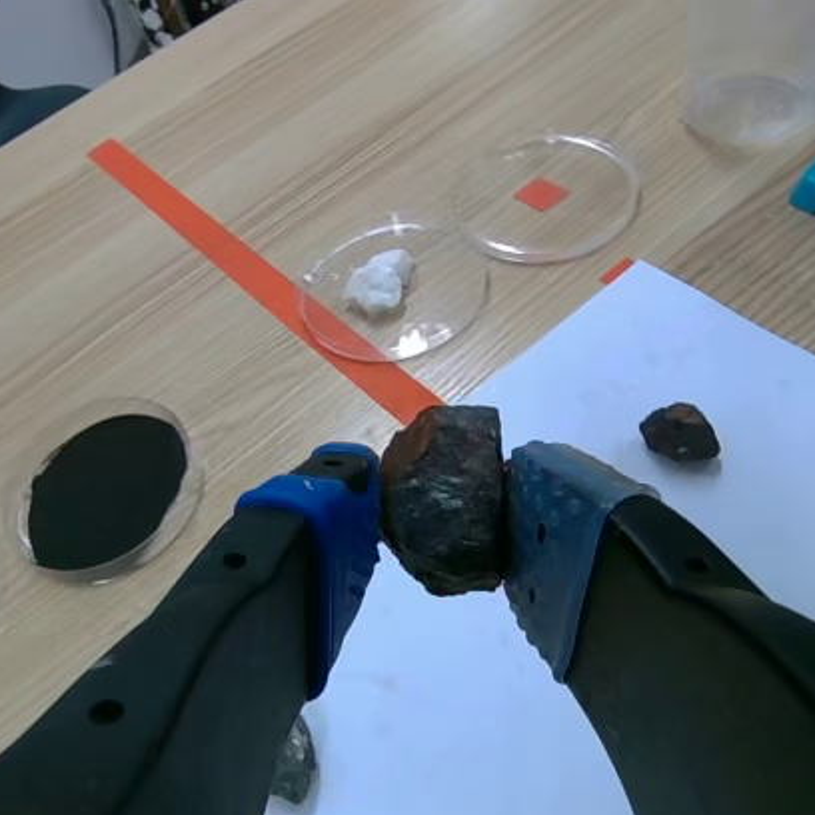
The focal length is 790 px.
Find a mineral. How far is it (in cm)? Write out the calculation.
Pixel: (446, 498)
Edge pixels: (382, 501), (504, 501)
Size in the image = 504 - 382 = 122 px
True size ≈ 2.2 cm
Distance from the camera = focal length × true size / size in the image = 790 × 2.2 / 122 = 14.2 cm
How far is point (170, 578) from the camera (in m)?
0.313
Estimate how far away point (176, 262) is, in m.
0.417
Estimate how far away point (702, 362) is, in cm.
32.0
